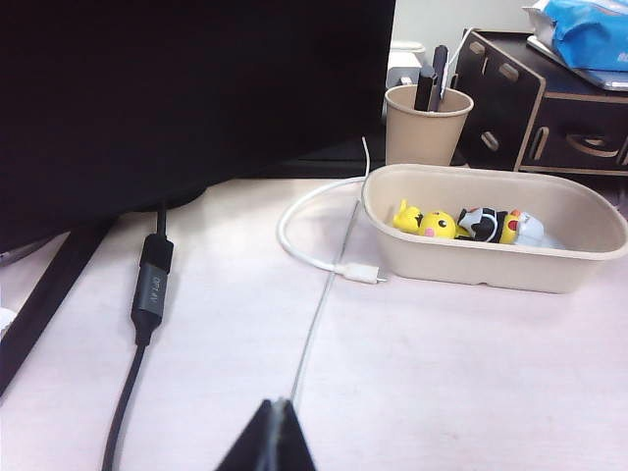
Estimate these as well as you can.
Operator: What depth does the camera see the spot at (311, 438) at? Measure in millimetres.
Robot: Roughly 228 millimetres from the viewpoint.
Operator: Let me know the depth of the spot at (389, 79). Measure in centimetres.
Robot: Depth: 49.6 centimetres.
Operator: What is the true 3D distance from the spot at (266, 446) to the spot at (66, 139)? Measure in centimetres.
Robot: Straight line: 24.5 centimetres.
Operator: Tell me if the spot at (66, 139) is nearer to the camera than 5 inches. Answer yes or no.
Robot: no
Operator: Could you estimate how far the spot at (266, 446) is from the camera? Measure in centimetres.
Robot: It's about 8.5 centimetres away.
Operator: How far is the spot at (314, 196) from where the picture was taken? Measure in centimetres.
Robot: That's 42.4 centimetres.
